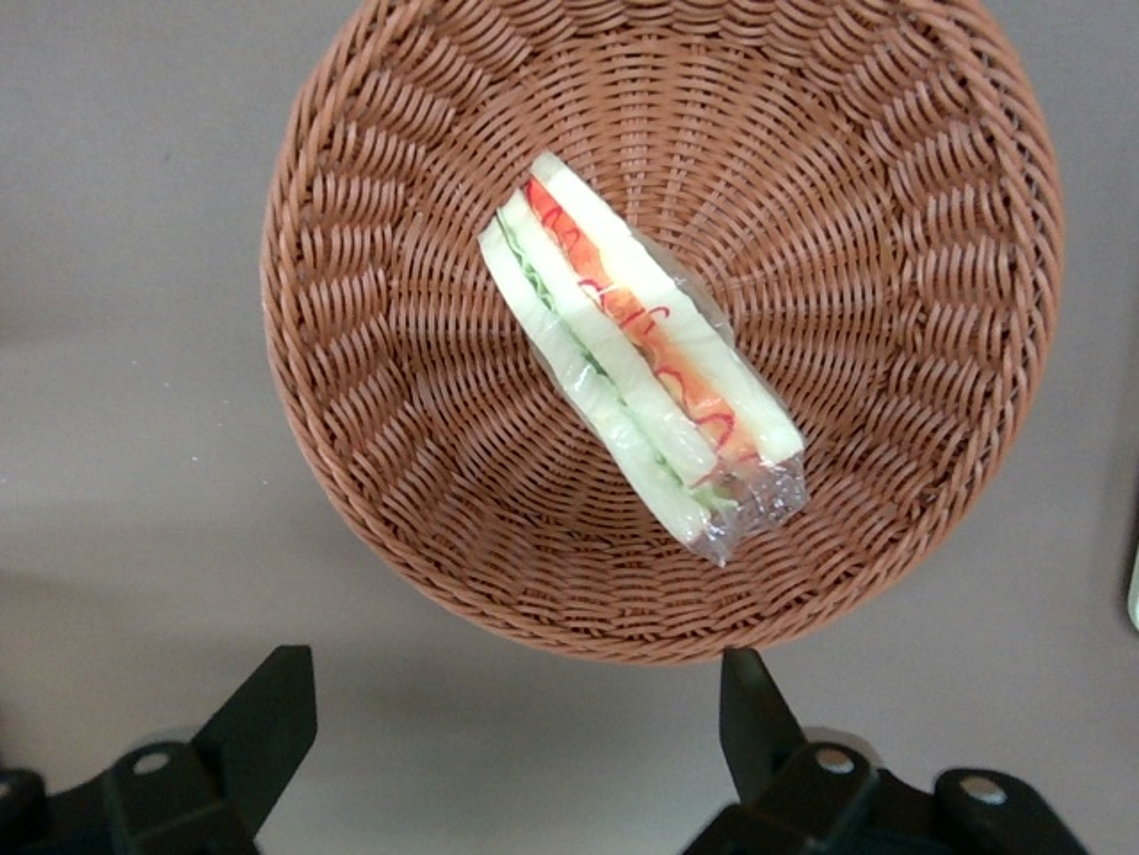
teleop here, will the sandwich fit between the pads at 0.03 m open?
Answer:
no
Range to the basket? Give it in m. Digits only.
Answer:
0.282
